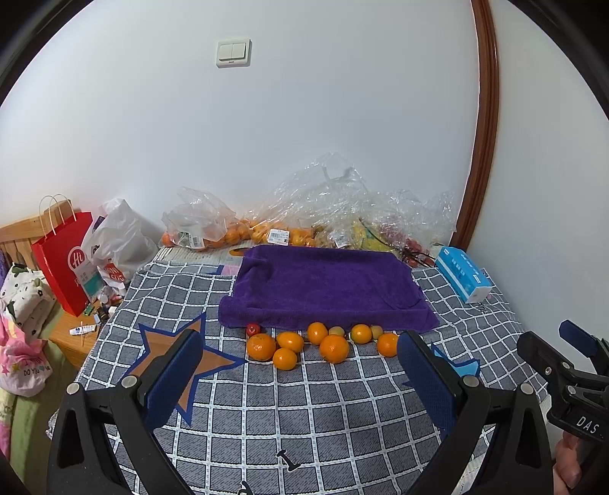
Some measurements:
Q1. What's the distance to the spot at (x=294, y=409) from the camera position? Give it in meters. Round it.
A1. 0.25

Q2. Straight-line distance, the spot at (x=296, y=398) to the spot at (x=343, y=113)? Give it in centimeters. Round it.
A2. 64

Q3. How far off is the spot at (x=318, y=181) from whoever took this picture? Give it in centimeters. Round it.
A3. 55

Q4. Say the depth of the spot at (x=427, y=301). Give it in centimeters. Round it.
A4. 45

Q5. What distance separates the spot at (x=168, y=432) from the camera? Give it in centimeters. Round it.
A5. 20

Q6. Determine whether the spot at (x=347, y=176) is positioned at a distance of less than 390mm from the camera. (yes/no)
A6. no

